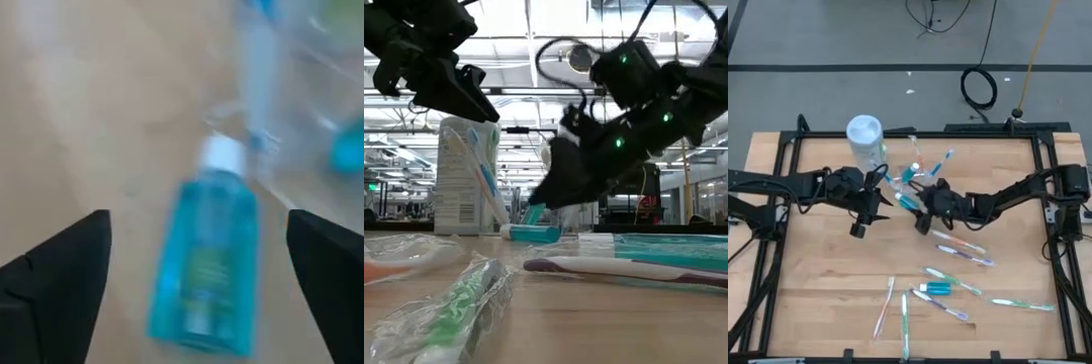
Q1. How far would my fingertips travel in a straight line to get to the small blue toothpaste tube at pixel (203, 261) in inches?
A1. Around 1.3 in to the small blue toothpaste tube at pixel (203, 261).

